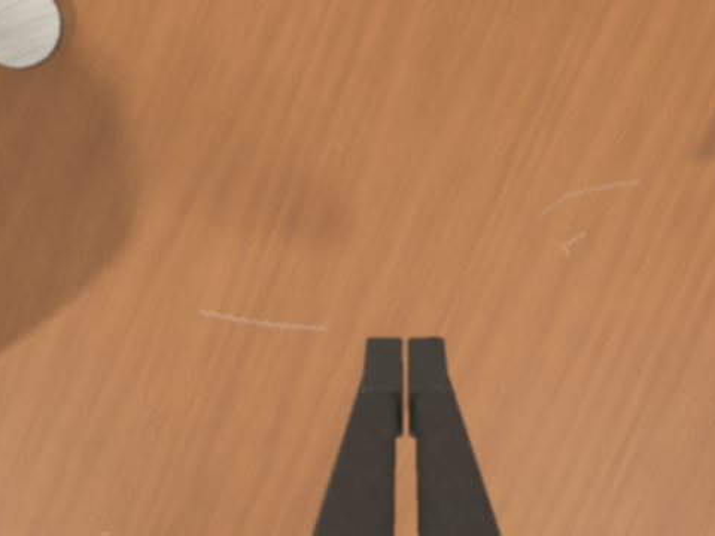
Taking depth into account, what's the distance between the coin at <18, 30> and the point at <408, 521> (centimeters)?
Just about 15.2 cm.
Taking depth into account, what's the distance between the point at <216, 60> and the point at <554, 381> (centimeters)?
Just about 11.5 cm.
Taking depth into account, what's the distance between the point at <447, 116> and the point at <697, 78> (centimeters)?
Just about 6.3 cm.
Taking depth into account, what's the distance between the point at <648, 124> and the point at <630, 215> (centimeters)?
Just about 2.3 cm.
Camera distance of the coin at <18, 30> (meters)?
Around 0.166 m.
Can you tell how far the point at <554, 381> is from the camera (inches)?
Around 6.6 in.
